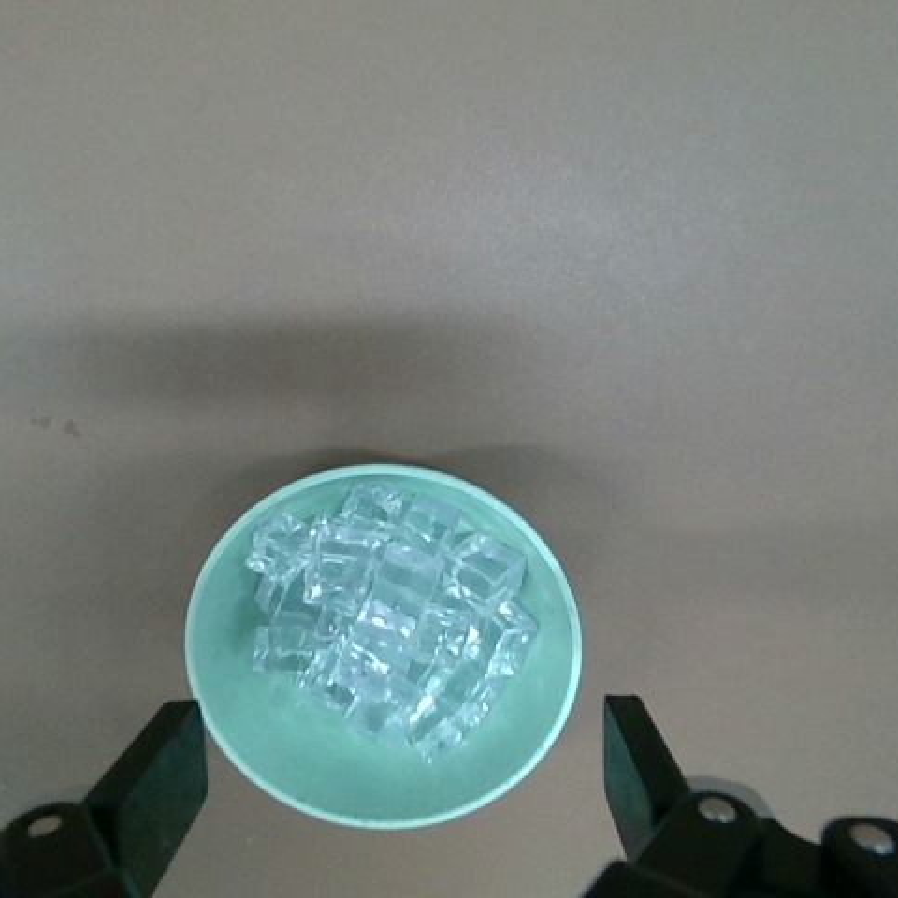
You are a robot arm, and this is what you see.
Which way must the ice cube located at [429, 522] move to reach the green bowl located at [294, 747], left or right?
left

To bring the green bowl located at [294, 747] over to the ice cube located at [429, 522], does the robot need to move it down or up in the image?
up

Is the ice cube located at [429, 522] narrow enough relative to a 4.7 cm gripper opening? Yes or no?
Yes

